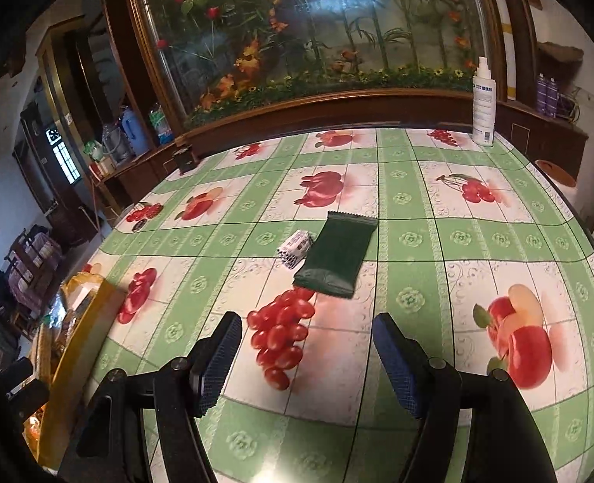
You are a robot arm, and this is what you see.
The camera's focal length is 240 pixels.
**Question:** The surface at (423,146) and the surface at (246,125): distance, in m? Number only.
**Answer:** 1.031

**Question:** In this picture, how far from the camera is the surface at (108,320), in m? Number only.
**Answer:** 0.217

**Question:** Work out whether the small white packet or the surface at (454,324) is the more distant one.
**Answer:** small white packet

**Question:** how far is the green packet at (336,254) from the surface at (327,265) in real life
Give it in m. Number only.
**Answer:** 0.014

